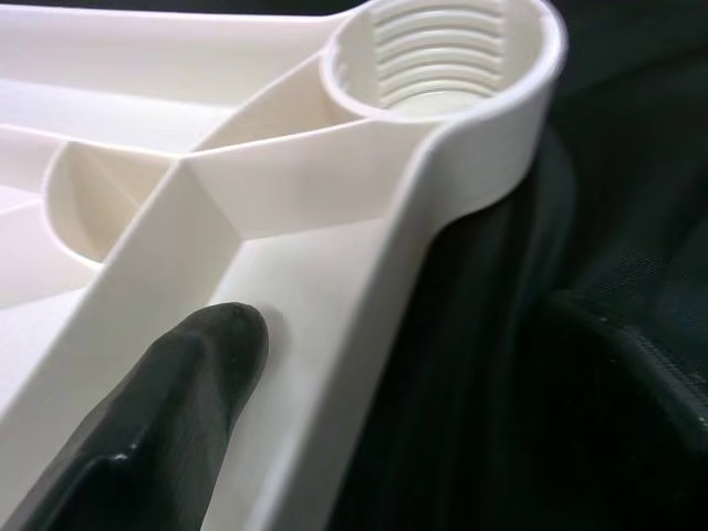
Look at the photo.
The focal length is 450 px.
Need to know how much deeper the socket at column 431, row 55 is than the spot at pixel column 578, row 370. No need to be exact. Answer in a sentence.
Along the optical axis, the socket at column 431, row 55 is offset behind the spot at pixel column 578, row 370 by 5 centimetres.
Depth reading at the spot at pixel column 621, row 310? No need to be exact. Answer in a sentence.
In camera coordinates, the spot at pixel column 621, row 310 has a depth of 9 centimetres.
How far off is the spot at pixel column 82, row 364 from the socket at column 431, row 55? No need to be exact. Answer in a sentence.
The distance separating the socket at column 431, row 55 and the spot at pixel column 82, row 364 is roughly 12 centimetres.
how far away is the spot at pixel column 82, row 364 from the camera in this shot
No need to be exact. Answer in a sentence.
Measured from the camera, the spot at pixel column 82, row 364 is 9 centimetres away.
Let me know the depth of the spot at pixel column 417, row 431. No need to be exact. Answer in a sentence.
The spot at pixel column 417, row 431 has a depth from the camera of 9 centimetres.
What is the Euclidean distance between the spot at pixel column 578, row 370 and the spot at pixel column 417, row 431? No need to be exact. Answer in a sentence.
distance from the spot at pixel column 578, row 370 to the spot at pixel column 417, row 431 is roughly 3 centimetres
